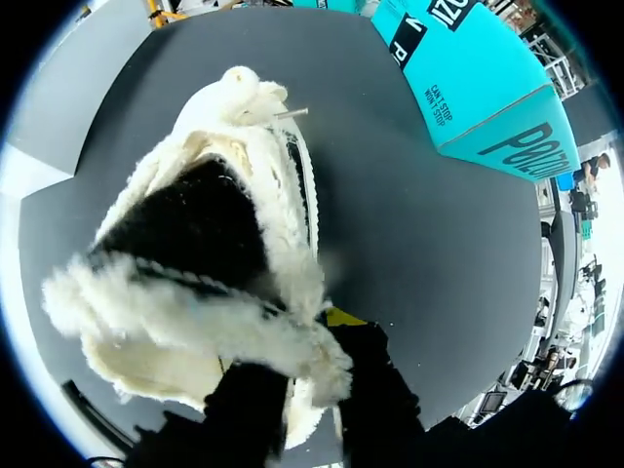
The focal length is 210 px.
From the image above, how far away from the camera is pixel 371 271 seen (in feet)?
0.507

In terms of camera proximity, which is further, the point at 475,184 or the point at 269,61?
the point at 475,184

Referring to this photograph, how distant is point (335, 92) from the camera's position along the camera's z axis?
164 millimetres

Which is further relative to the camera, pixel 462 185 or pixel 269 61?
pixel 462 185

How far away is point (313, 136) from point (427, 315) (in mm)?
191

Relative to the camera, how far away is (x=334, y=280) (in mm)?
148

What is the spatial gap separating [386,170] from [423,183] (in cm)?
4.2

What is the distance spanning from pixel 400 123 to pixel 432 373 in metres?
0.274

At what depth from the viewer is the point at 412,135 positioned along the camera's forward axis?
0.175 metres

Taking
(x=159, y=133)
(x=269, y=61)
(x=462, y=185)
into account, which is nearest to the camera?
(x=159, y=133)

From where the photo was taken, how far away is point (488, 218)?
191 mm

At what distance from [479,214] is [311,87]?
0.233 m

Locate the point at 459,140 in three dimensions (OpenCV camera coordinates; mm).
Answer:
(139, -87, 145)

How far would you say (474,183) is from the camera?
189 mm

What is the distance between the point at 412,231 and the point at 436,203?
4.3cm

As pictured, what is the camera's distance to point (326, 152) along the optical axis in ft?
0.511

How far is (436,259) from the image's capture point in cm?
16.8

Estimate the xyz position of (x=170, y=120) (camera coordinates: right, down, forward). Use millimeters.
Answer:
(-132, -103, 133)

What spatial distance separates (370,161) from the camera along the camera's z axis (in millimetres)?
162

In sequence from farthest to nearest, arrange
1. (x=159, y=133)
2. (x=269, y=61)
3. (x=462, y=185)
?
(x=462, y=185)
(x=269, y=61)
(x=159, y=133)

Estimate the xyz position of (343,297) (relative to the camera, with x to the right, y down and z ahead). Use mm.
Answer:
(22, 50, 149)

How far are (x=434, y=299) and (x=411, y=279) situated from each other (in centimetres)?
3.8

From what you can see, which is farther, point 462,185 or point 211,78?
point 462,185
